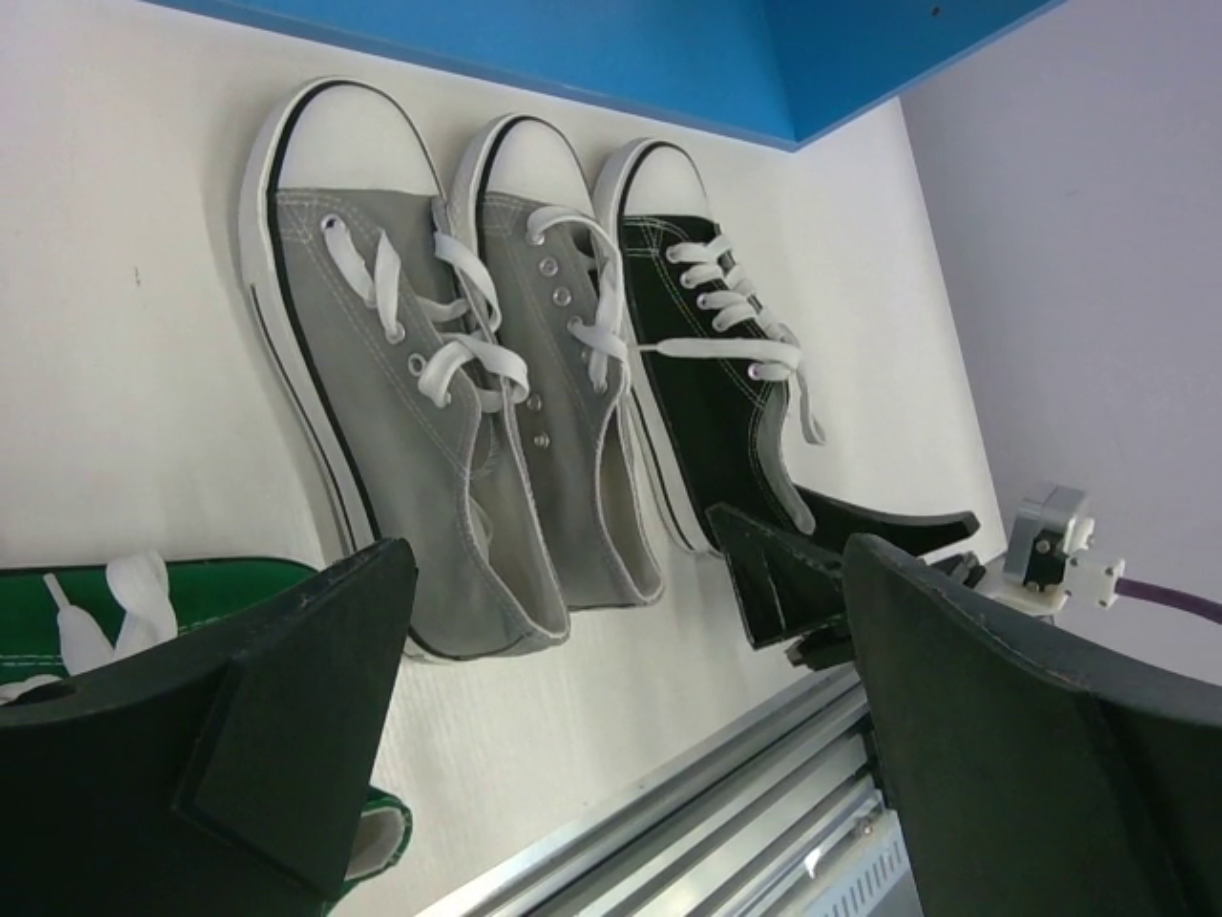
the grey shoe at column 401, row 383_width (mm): 85
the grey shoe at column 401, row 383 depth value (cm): 28.9
